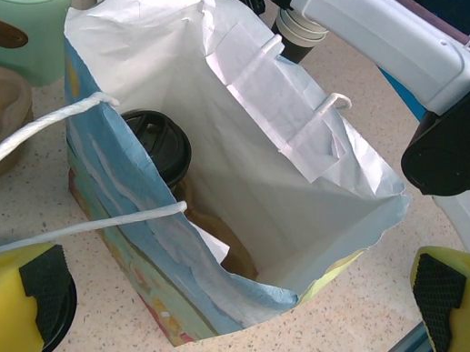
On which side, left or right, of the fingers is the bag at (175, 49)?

It's left for the bag at (175, 49).

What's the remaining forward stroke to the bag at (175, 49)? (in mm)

Around 244 mm forward.

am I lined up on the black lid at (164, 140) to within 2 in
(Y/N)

N

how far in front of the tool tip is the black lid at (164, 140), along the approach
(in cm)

Looks like 22.8 cm.

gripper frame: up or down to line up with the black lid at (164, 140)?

Move down.

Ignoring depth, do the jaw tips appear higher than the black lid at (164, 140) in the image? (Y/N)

N.

